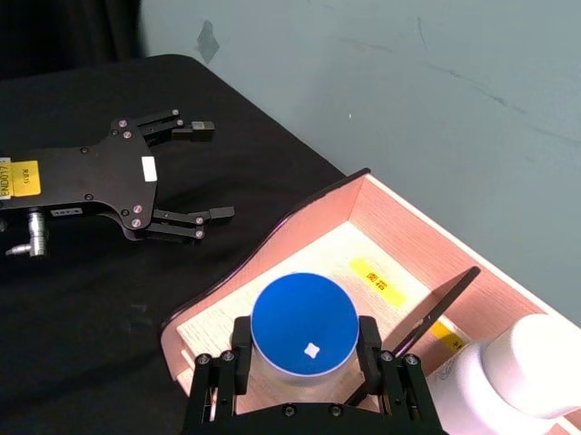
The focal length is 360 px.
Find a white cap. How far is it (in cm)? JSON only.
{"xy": [531, 362], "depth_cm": 13.4}
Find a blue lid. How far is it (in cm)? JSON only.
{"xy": [303, 322], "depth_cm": 15.2}
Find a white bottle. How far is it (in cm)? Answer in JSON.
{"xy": [507, 385], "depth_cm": 14.2}
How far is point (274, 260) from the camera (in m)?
0.270
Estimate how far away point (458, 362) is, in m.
0.168
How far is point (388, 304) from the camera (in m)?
0.267
